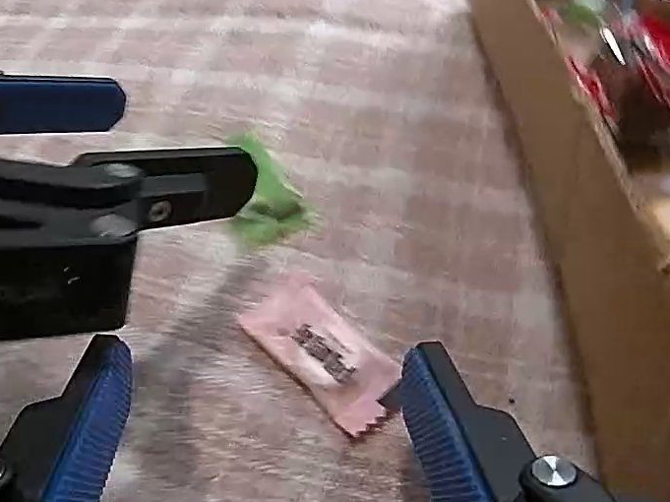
The width across the pink packet seen at (322, 364) works out to 2.2 cm.
For the box seen at (553, 167) versus the green packet seen at (273, 207), closer to the camera is the box.
The range from the camera to the pink packet seen at (322, 364) is 15.5 cm.
